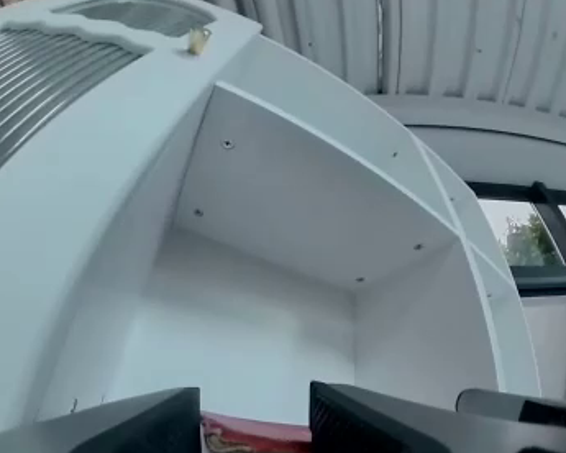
Do you think the spot at (366,265) or the spot at (48,258) is closer to the camera?
the spot at (48,258)

Do you think the spot at (217,94) or the spot at (228,292) is closer to the camera?
the spot at (217,94)

Do you think the spot at (379,117) or the spot at (474,269) is closer to the camera?
the spot at (474,269)

Compute the depth of the spot at (387,375) in camera coordinates. (in cm)
35.3 cm

need distance the spot at (387,375) to the spot at (217,94)
(in cm)
46.0 cm

how far is the spot at (48,258) from the spot at (474,269) in real life
(in cm)
45.4 cm

